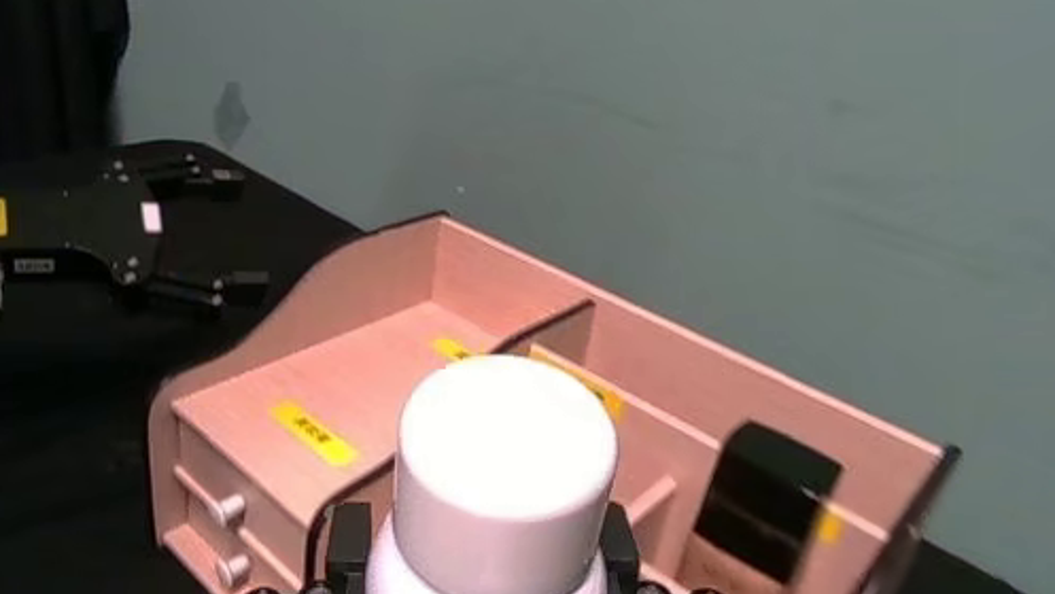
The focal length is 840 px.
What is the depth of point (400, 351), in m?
0.444
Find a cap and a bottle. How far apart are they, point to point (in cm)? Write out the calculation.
Cap: pixel (504, 469), depth ≈ 12.0 cm
Bottle: pixel (485, 573), depth ≈ 12.0 cm
Gap across the image ≈ 1.5 cm
Depth gap = 12.0 − 12.0 = 0.0 cm
Straight-line distance = √(gap across the image² + depth gap²) = √(1.5² + 0.0²) = 1.5 cm
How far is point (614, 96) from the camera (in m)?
0.569
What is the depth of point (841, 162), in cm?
47.5
